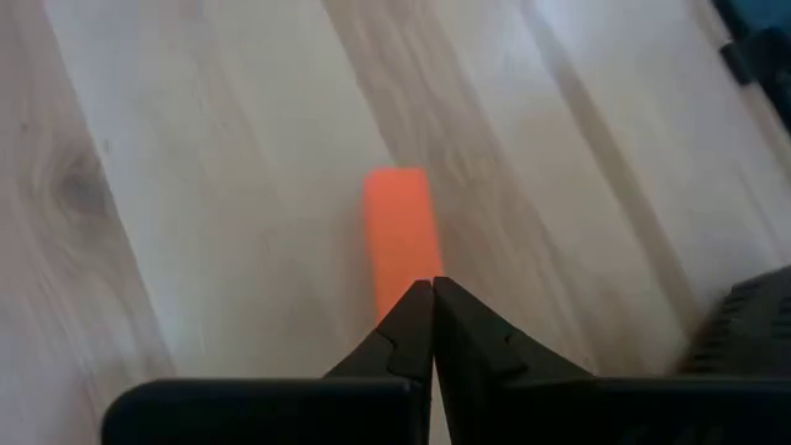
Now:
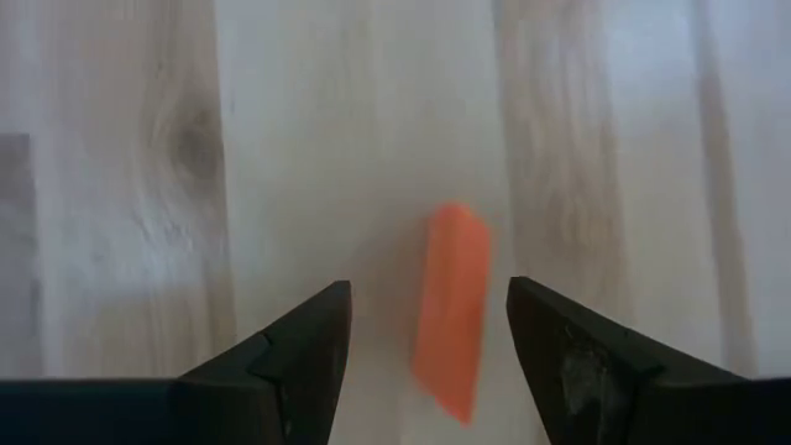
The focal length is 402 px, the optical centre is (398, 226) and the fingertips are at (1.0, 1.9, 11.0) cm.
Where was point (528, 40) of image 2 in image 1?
[366, 27]
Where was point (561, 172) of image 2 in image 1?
[431, 123]
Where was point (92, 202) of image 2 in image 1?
out of view
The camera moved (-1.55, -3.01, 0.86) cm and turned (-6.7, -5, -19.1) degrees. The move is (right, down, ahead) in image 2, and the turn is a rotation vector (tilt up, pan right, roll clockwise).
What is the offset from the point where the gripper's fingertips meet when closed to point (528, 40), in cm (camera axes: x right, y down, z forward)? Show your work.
Match in image 1: (366, 27)
Lens distortion: small
With the camera's turn undone = (366, 27) rotated by (6.7, 5, 19.1) degrees = (479, -29)
Parallax in y = -29 - 40 = -69 px
Pixels from centre = -29 - 226 = -255 px
Depth = (focal length × move down - pixels from centre × move ahead) / parallax = (402 × (-3.01) - (-255) × 0.86) / (-69) = (-1210.02 - (-219.3)) / (-69) = -990.72 / (-69) = 14.4 cm
Right of the camera = (x - centre x) × depth / focal length = (528 - 398) × 14.4 / 402 = 4.7 cm
Down from the camera = (y - centre y) × depth / focal length = (40 - 226) × 14.4 / 402 = -6.7 cm
From the fingertips = (right, down, depth) - fingertips = (4.7, -6.7, 14.4) - (1.0, 1.9, 11.0) = (3.7, -8.6, 3.4) cm
Would the fingertips close on that exact spot? no
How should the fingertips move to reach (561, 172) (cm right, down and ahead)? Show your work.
Match in image 1: (431, 123)
Lens distortion: small
With the camera's turn undone = (431, 123) rotated by (6.7, 5, 19.1) degrees = (510, 94)
Parallax in y = 94 - 172 = -78 px
Pixels from centre = 94 - 226 = -132 px
Depth = (focal length × move down - pixels from centre × move ahead) / parallax = (402 × (-3.01) - (-132) × 0.86) / (-78) = (-1210.02 - (-113.52)) / (-78) = -1096.5 / (-78) = 14.1 cm
Right of the camera = (x - centre x) × depth / focal length = (561 - 398) × 14.1 / 402 = 5.7 cm
Down from the camera = (y - centre y) × depth / focal length = (172 - 226) × 14.1 / 402 = -1.9 cm
From the fingertips = (right, down, depth) - fingertips = (5.7, -1.9, 14.1) - (1.0, 1.9, 11.0) = (4.7, -3.8, 3.1) cm
Would the fingertips close on that exact spot? no
